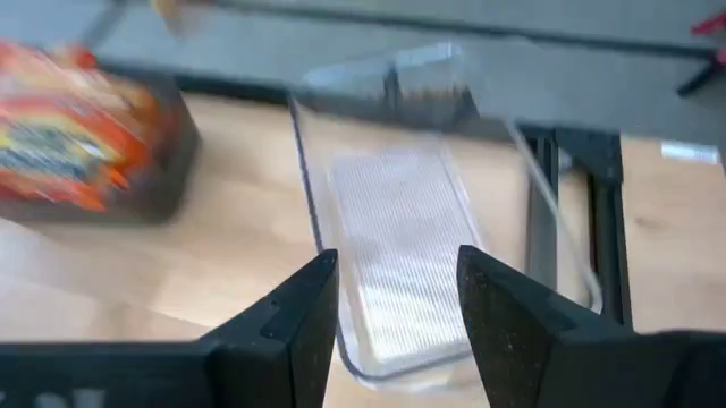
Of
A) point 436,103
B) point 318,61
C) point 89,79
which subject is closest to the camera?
point 89,79

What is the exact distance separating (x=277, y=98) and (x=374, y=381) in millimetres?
308

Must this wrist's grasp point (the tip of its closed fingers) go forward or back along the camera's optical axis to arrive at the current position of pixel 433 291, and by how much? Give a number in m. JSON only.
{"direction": "forward", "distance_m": 0.208}

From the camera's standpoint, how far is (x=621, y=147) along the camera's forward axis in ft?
1.186

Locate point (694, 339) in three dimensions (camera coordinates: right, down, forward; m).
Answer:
(0.035, 0.014, 0.038)

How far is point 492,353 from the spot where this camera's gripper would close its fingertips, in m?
0.036

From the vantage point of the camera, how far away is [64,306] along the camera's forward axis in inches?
12.93

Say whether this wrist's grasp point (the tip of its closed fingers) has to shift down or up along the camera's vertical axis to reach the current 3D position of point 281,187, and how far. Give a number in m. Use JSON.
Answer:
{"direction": "up", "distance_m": 0.035}

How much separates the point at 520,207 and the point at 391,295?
0.490 ft

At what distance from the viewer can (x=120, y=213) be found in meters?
0.327

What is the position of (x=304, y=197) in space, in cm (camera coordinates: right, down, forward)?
(-5.8, -0.6, 36.7)

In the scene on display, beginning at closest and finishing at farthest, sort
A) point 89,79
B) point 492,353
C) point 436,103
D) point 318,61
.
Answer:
1. point 492,353
2. point 89,79
3. point 436,103
4. point 318,61

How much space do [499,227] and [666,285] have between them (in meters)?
0.140

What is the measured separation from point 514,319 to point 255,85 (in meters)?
0.408

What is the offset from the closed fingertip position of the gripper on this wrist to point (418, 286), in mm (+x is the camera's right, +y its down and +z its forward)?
(37, 53, 211)

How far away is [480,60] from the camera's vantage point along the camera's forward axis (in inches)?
61.16

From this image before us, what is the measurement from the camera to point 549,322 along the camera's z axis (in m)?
0.063

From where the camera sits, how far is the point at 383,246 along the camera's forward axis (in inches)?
13.35

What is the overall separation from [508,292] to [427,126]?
0.330 m

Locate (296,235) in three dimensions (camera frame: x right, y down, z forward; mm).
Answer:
(-63, 30, 348)

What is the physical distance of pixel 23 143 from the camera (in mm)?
265

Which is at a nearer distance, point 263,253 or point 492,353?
point 492,353

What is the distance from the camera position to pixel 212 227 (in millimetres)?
357

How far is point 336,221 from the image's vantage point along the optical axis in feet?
1.159

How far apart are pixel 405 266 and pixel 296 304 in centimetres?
26.7

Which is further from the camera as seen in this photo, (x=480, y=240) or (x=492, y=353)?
(x=480, y=240)

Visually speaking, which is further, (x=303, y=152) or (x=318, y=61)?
(x=318, y=61)
